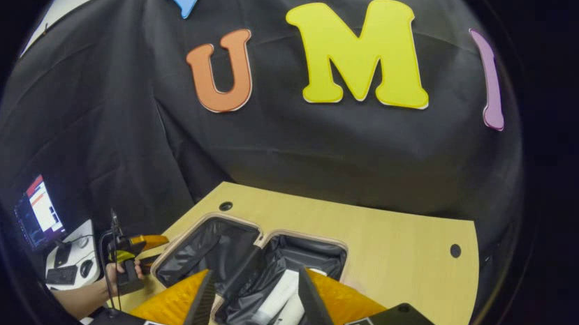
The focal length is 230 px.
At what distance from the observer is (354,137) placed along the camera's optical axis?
0.596 meters

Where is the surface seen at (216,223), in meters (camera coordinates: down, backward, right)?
(0.231, -0.680, -0.241)

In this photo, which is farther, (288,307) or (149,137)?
(149,137)

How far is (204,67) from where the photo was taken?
719 millimetres

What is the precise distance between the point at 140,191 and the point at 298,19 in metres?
0.991

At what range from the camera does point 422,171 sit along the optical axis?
539mm

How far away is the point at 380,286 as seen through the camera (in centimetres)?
39.6

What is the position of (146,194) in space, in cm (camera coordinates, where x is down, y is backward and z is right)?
(16.5, -85.3, -65.6)

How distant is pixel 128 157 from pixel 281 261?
797 mm

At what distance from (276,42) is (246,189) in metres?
0.620

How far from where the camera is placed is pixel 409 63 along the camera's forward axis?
0.419m

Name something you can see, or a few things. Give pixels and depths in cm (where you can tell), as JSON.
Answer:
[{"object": "keyboard", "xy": [60, 274]}, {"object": "pale pink hard-shell suitcase", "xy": [255, 283], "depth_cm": 47.1}, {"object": "lit monitor", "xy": [38, 210]}, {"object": "light wooden table", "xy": [401, 241], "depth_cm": 50.7}]

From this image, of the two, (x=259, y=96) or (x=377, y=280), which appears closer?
(x=377, y=280)

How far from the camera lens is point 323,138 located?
648 mm

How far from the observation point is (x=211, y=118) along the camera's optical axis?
817 mm

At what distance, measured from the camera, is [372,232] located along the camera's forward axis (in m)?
0.557

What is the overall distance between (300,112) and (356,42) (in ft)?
0.951

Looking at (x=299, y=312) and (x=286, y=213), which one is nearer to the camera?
(x=299, y=312)
